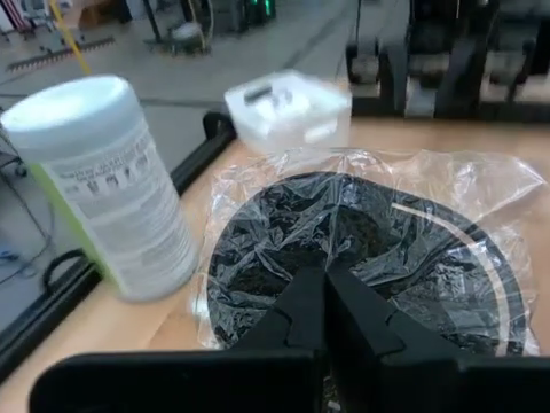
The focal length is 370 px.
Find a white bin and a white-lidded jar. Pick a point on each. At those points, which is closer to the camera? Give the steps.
White bin: at (288, 108), depth ≈ 58.5 cm
White-lidded jar: at (76, 127), depth ≈ 28.0 cm
Comparison: 28.0 < 58.5
Answer: white-lidded jar
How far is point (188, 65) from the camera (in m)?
3.867
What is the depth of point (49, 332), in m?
0.389
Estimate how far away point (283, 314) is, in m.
0.072
